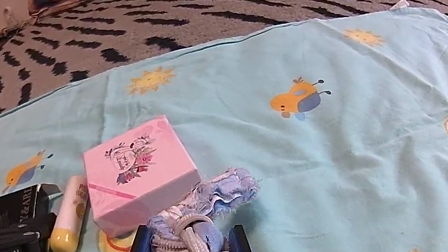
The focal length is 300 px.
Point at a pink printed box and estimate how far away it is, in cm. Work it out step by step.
Pixel: (139, 178)
Edges: (89, 201), (186, 151)
Span in the image = √((186 - 89)² + (201 - 151)²) = 109 px
Actual span ≈ 7.3 cm
Distance = focal length · actual span / span in the image = 300 · 7.3 / 109 = 20.1 cm
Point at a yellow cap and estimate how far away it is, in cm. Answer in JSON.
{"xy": [64, 241], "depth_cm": 19.3}
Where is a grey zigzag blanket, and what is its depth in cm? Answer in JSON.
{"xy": [213, 1], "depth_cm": 59.6}
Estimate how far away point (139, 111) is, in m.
0.30
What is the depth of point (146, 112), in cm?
29.5
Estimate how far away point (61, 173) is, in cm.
26.9
